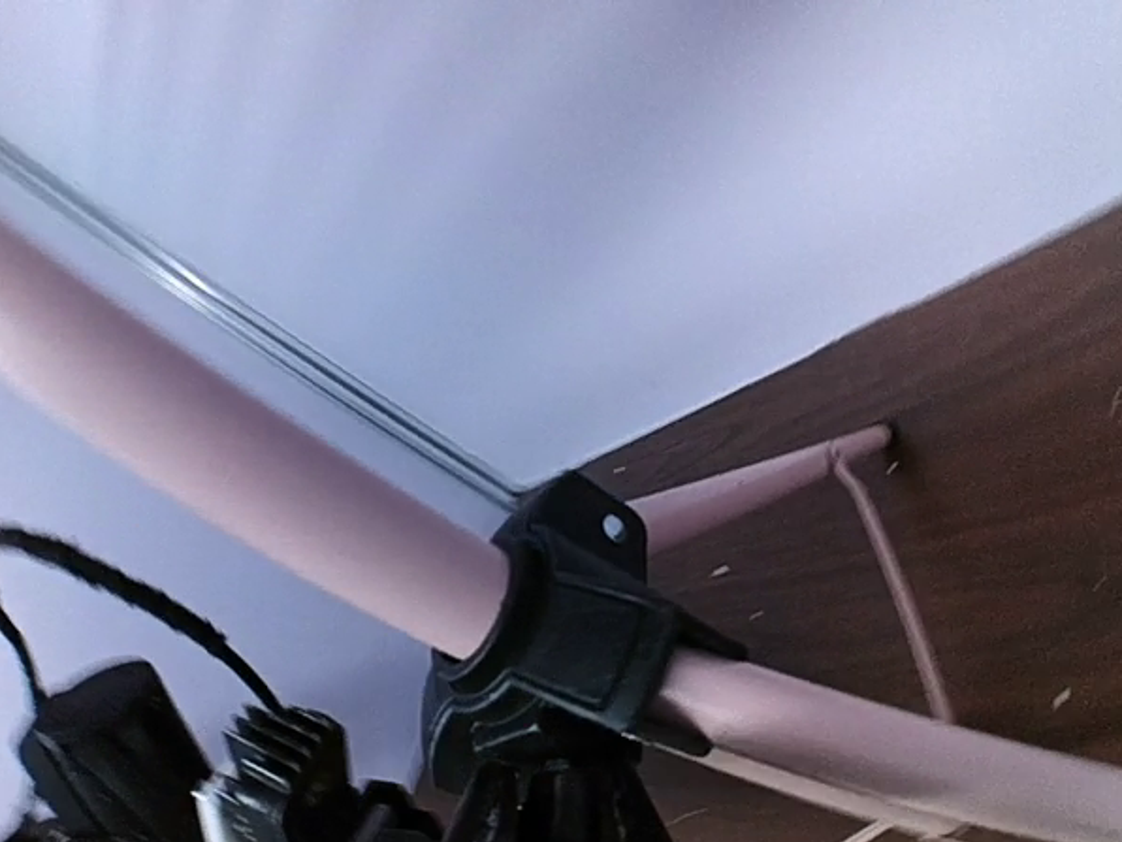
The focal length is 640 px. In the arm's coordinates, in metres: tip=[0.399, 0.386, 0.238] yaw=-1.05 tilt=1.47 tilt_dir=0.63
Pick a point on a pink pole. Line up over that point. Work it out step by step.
Pink pole: at (72, 353)
Spot straight below the gripper: below the picture
Offset right in the picture ≈ 0.002 m
Offset up in the picture ≈ 0.021 m
Picture right, in the arm's axes = (cos(yaw), sin(yaw)) = (cos(-1.05), sin(-1.05)) = (0.498, -0.867)
Picture up, in the arm's axes = (-sin(yaw), cos(yaw)) = (0.867, 0.498)
Move = offset right × picture right + offset up × picture up = 0.002 × (0.498, -0.867) + 0.021 × (0.867, 0.498) = (0.019, 0.009) m
New position = tip + move = (0.399, 0.386) + (0.019, 0.009) = (0.418, 0.395) m
Distance to move = √(0.019² + 0.009²) = 0.021 m
Lined up already (within 0.02 m)? 0.021 ≥ 0.02, so no
